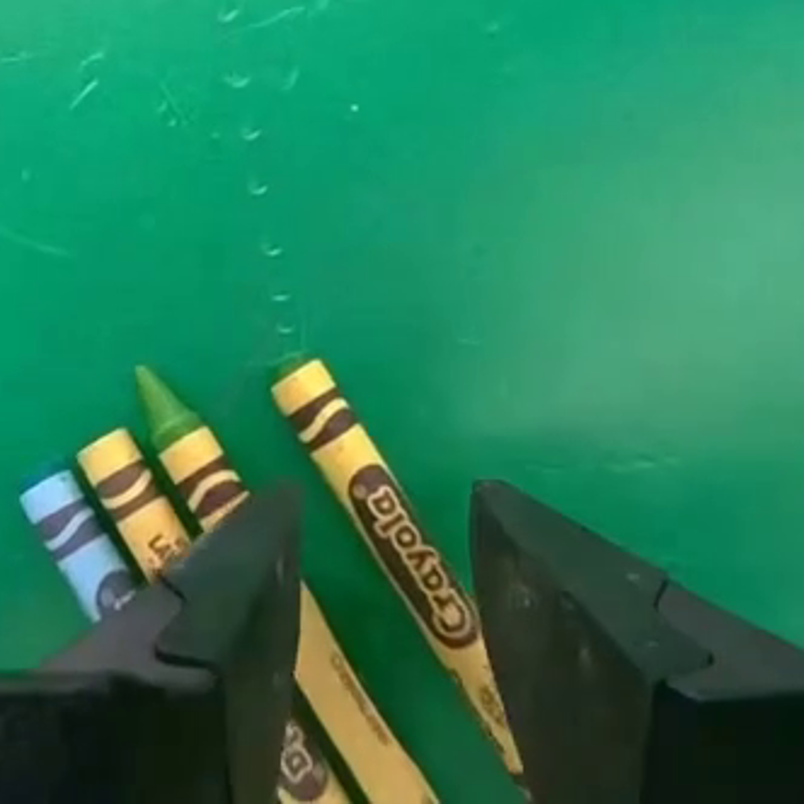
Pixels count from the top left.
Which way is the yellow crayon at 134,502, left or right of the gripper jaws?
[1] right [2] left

[2]

